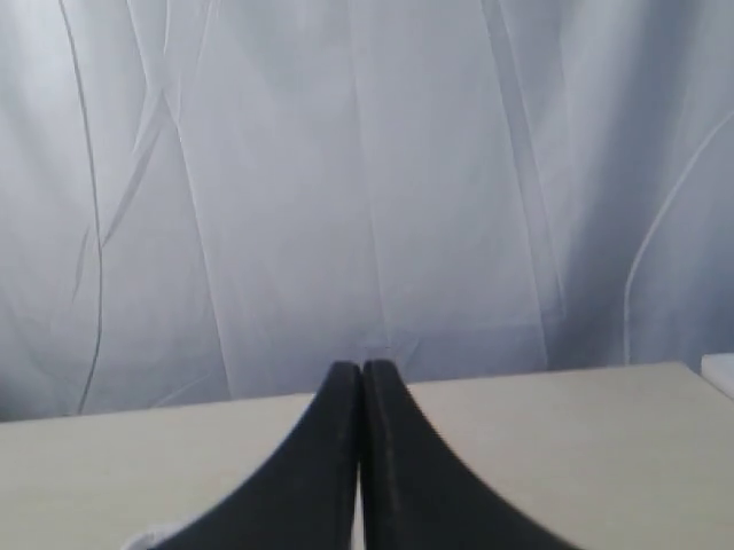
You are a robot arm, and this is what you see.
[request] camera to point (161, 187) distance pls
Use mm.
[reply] 798 mm.
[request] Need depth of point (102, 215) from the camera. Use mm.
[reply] 812 mm.
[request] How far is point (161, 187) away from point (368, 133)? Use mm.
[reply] 301 mm.
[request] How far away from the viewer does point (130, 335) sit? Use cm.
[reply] 84.8 cm.
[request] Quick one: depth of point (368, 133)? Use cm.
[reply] 77.0 cm.
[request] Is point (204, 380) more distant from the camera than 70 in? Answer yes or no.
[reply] No.
